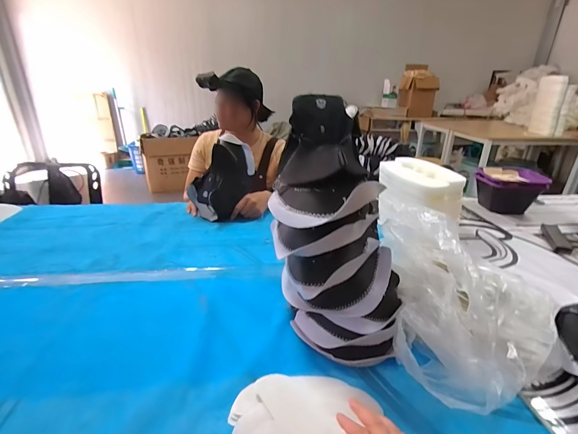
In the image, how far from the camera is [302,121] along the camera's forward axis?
1.748ft

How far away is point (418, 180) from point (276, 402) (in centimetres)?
66.8

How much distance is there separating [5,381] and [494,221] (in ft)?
4.185

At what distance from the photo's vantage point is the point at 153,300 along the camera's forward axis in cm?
65.1

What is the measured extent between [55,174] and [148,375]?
6.443 ft

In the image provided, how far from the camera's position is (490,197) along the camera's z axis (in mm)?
1096

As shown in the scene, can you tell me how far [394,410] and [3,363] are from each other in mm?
612

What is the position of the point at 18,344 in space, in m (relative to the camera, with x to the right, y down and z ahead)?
(-0.467, 0.220, 0.551)

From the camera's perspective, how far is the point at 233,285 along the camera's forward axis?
27.51 inches

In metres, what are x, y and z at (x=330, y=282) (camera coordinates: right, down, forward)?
(0.063, 0.098, 0.480)

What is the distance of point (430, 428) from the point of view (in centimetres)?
41.1

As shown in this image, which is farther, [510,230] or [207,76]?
[207,76]

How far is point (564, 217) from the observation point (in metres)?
1.078

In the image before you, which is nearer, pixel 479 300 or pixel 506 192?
pixel 479 300

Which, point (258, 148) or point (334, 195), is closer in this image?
point (334, 195)

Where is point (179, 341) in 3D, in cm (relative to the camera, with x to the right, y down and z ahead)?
(-19.0, 21.5, 55.1)

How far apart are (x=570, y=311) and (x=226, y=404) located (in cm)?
55.5

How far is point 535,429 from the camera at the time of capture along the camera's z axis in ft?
1.380

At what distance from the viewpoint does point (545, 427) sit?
0.420 metres

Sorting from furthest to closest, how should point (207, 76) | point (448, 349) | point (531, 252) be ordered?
point (207, 76)
point (531, 252)
point (448, 349)

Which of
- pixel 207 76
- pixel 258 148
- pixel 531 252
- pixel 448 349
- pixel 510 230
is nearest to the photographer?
pixel 448 349

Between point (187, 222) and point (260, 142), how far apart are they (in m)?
0.494

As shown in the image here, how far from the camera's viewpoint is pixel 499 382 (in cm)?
40.0
